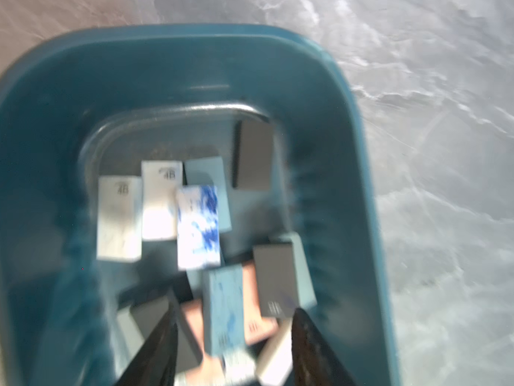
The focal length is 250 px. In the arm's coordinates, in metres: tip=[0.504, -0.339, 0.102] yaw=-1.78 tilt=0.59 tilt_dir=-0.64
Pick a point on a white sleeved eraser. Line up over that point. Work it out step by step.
White sleeved eraser: pixel (272, 370)
Spot straight below the gripper: (214, 283)
Offset right in the picture ≈ 0.040 m
Offset up in the picture ≈ -0.059 m
Picture right, in the arm's axes = (cos(yaw), sin(yaw)) = (cos(-1.78), sin(-1.78)) = (-0.208, -0.978)
Picture up, in the arm's axes = (-sin(yaw), cos(yaw)) = (0.978, -0.208)
Move = offset right × picture right + offset up × picture up = 0.040 × (-0.208, -0.978) + (-0.059) × (0.978, -0.208) = (-0.066, -0.027) m
New position = tip + move = (0.504, -0.339) + (-0.066, -0.027) = (0.438, -0.366) m
Length of the move = √((-0.066)² + (-0.027)²) = 0.071 m
Lined up before the move (within 0.02 m)? 0.071 ≥ 0.02, so no
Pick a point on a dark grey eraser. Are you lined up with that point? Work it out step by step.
Dark grey eraser: pixel (255, 151)
Spot straight below the gripper: (214, 283)
Offset right in the picture ≈ 0.030 m
Offset up in the picture ≈ 0.075 m
Picture right, in the arm's axes = (cos(yaw), sin(yaw)) = (cos(-1.78), sin(-1.78)) = (-0.208, -0.978)
Picture up, in the arm's axes = (-sin(yaw), cos(yaw)) = (0.978, -0.208)
Move = offset right × picture right + offset up × picture up = 0.030 × (-0.208, -0.978) + 0.075 × (0.978, -0.208) = (0.067, -0.045) m
New position = tip + move = (0.504, -0.339) + (0.067, -0.045) = (0.571, -0.384) m
Length of the move = √(0.067² + (-0.045)²) = 0.081 m
Lined up (within 0.02 m)? 0.081 ≥ 0.02, so no
